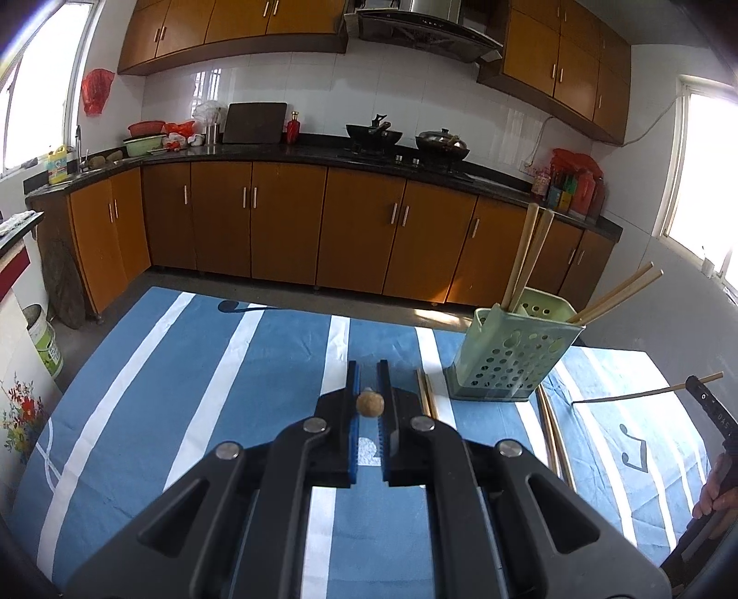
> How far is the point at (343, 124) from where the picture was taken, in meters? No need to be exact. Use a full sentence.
The z-distance from the camera to the point at (343, 124) is 1.57 m.
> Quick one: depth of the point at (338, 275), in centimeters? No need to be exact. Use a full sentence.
Relative to the camera, the point at (338, 275) sits at a depth of 154 cm.
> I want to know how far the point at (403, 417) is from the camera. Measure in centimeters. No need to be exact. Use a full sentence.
Looking through the camera, the point at (403, 417) is about 8 cm away.
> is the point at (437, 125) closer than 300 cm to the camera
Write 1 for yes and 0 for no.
1
